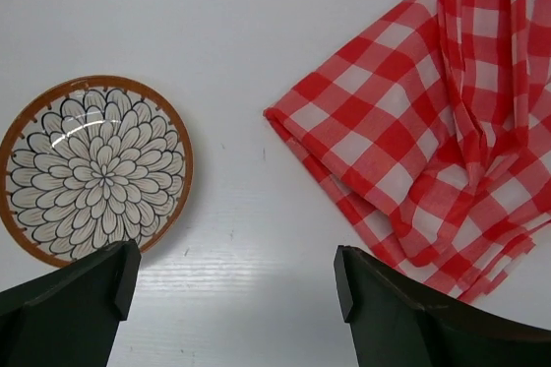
Give me the range from the camera to the cloth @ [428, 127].
About 38.4 cm

I need the approach-axis distance from the fingertips to the plate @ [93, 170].
About 21.2 cm

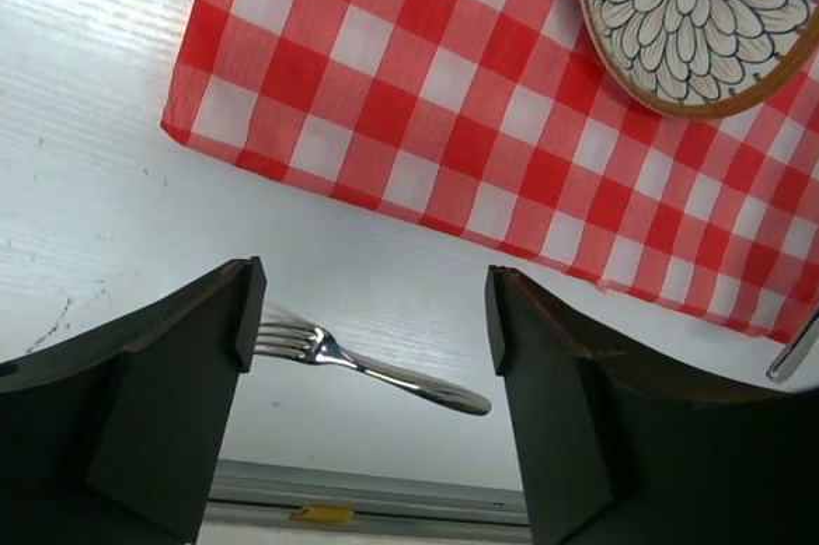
Give me the range from the camera to the silver fork @ [290, 338].
About 34.6 cm

I need the approach-axis distance from the fingertips to the cloth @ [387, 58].
About 18.6 cm

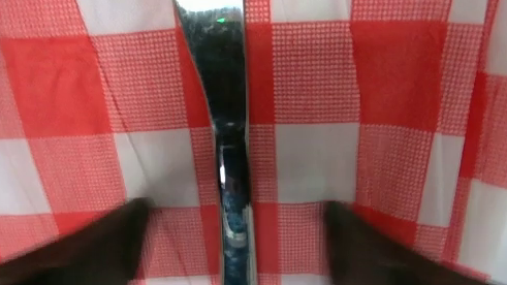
Give me the range from the camera to the cloth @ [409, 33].
About 11.7 cm

